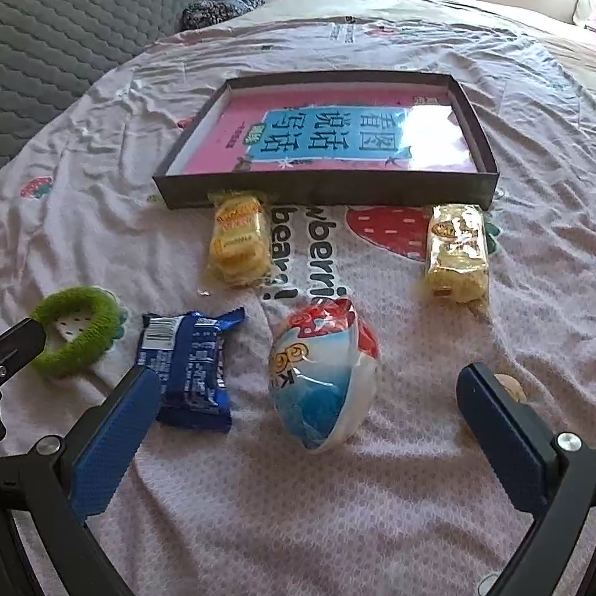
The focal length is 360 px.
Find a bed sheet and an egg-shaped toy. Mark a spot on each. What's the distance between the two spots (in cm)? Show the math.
Bed sheet: at (575, 276), depth ≈ 20.9 cm
Egg-shaped toy: at (323, 374), depth ≈ 13.5 cm
Offset in the image plane ≈ 19.2 cm
Depth offset = 20.9 - 13.5 = 7.4 cm
Straight-line distance = √(offset in the image plane² + depth offset²) = √(19.2² + 7.4²) = 20.6 cm
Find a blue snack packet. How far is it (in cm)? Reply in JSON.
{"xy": [192, 360], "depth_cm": 18.3}
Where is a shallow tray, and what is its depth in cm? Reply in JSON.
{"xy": [326, 191], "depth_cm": 28.7}
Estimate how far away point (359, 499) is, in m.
0.138
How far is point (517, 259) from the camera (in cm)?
22.9
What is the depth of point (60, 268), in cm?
26.4
